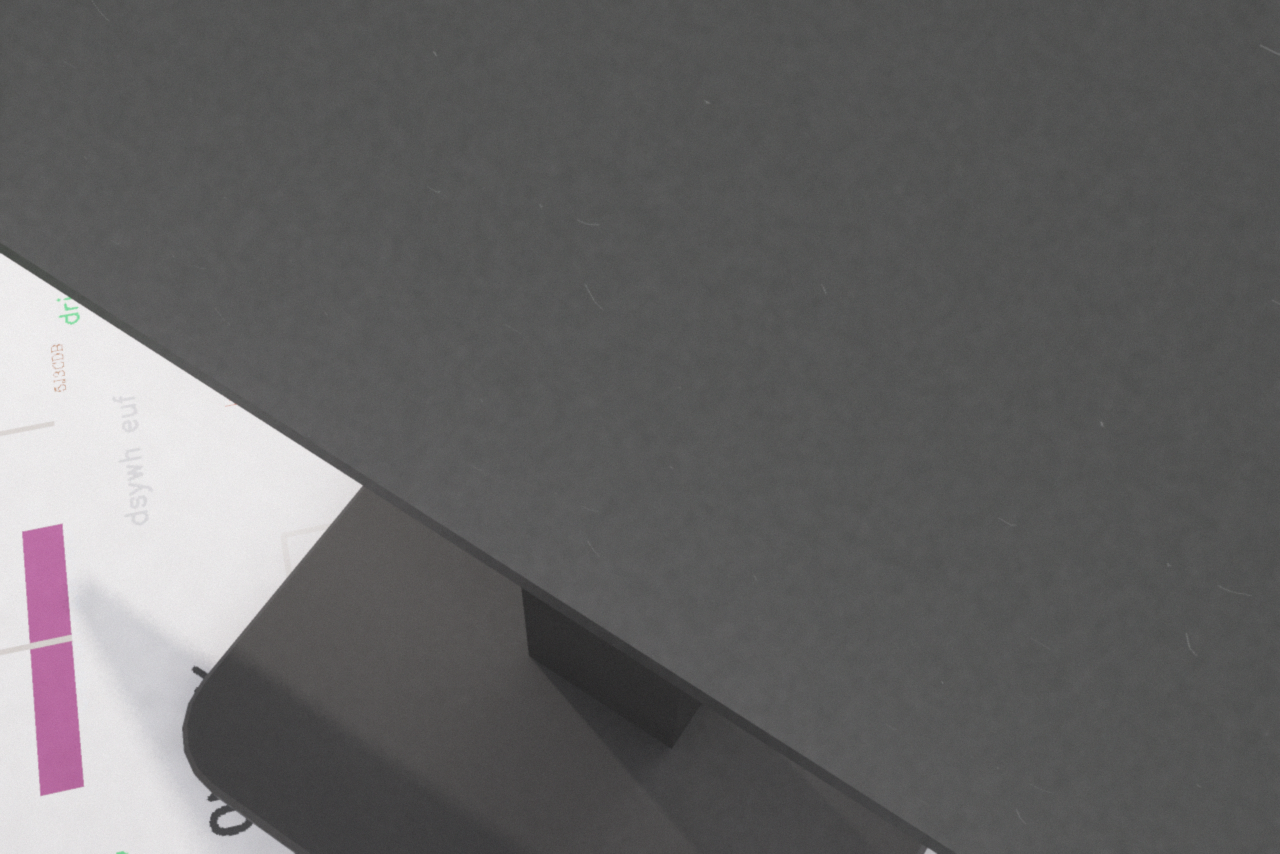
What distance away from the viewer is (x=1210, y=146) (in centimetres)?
16.6

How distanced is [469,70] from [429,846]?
31.3 cm

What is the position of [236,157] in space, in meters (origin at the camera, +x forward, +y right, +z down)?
(0.316, -0.079, -0.053)

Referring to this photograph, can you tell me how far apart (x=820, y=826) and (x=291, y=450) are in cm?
22.2

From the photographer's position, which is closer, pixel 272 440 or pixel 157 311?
pixel 157 311

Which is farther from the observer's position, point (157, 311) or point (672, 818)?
point (672, 818)

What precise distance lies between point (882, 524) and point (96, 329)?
39.1 centimetres

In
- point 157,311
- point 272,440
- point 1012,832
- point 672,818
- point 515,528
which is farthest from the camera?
point 272,440

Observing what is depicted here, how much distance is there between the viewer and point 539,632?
19.34 inches

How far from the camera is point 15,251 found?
18.18 inches

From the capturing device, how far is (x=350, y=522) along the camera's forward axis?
21.24 inches

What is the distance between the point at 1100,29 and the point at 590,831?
1.233 ft

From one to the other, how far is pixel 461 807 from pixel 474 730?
0.025m

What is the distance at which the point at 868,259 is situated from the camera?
0.714 feet

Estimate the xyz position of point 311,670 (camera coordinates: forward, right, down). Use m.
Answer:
(0.516, -0.105, 0.078)

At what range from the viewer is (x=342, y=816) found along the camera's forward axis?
495 mm

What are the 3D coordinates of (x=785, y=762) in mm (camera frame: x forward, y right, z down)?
(506, 46, 106)

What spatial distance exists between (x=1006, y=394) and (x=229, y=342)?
24.5 cm

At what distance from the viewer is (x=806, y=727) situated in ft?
1.257

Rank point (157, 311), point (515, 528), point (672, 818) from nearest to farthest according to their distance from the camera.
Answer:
point (515, 528) < point (157, 311) < point (672, 818)

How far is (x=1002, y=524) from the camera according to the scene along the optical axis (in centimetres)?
25.3

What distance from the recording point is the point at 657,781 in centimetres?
50.2

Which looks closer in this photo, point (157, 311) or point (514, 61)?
point (514, 61)
